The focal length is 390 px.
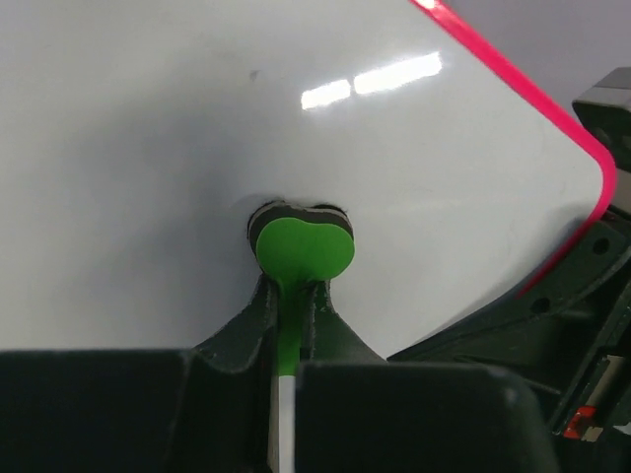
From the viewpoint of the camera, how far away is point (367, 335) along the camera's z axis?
174 mm

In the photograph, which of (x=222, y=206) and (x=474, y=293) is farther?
(x=474, y=293)

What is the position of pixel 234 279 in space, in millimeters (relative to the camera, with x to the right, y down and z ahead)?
(-31, 16, 151)

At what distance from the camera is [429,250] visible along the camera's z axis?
0.529 feet

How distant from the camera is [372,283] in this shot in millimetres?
163

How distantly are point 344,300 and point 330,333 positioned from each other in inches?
3.02

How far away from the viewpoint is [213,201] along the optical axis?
0.452 ft

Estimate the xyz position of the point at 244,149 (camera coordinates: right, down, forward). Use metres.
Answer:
(-0.024, -0.031, 0.133)

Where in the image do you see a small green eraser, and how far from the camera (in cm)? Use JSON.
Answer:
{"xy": [304, 252], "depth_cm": 12.5}

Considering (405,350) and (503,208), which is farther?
(405,350)

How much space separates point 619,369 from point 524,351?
0.116 ft

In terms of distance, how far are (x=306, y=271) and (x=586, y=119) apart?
0.158 meters

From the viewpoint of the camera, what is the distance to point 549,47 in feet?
1.560

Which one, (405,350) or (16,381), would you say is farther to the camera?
(405,350)

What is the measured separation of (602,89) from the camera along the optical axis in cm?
17.2

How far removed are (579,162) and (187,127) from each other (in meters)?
0.152

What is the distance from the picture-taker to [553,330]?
0.172 metres

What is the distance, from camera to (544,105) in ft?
0.470
